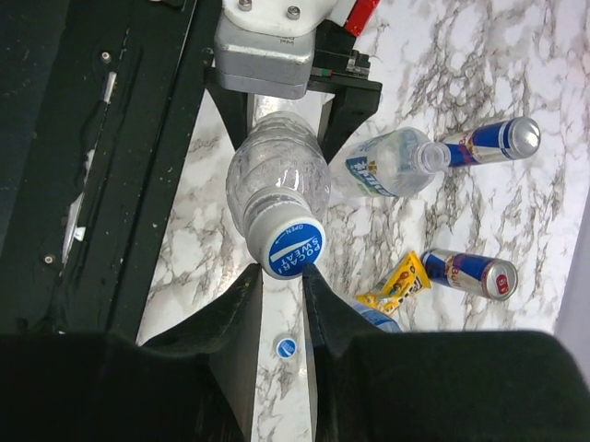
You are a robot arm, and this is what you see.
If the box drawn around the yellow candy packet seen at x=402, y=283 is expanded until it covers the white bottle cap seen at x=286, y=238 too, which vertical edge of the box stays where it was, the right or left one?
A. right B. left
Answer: A. right
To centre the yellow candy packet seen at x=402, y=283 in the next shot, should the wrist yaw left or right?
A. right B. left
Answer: A. right
